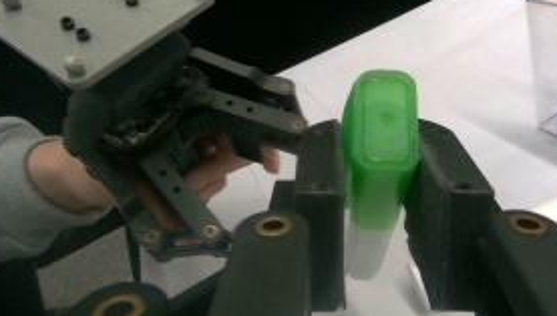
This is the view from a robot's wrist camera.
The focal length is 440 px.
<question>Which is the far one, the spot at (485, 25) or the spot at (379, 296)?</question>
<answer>spot at (485, 25)</answer>
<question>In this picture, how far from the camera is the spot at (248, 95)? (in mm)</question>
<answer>219</answer>
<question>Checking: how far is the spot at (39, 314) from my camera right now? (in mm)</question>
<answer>461</answer>
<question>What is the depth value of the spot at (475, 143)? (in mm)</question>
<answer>313</answer>
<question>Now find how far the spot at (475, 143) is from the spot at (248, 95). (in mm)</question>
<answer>189</answer>
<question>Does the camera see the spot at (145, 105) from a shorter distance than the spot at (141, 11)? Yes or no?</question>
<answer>No</answer>
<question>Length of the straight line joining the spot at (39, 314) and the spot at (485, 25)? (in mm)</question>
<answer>546</answer>
